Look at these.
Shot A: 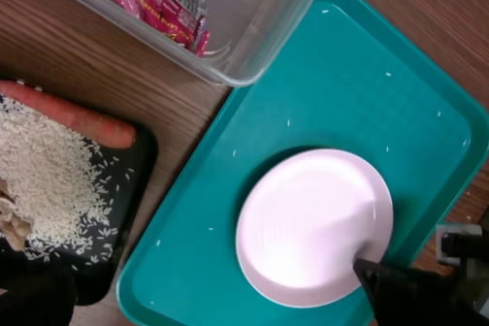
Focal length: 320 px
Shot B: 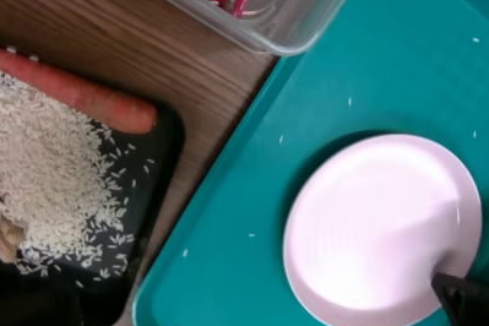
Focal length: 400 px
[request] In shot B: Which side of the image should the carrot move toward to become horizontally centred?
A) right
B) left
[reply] A) right
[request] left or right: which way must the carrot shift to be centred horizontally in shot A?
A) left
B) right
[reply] B) right
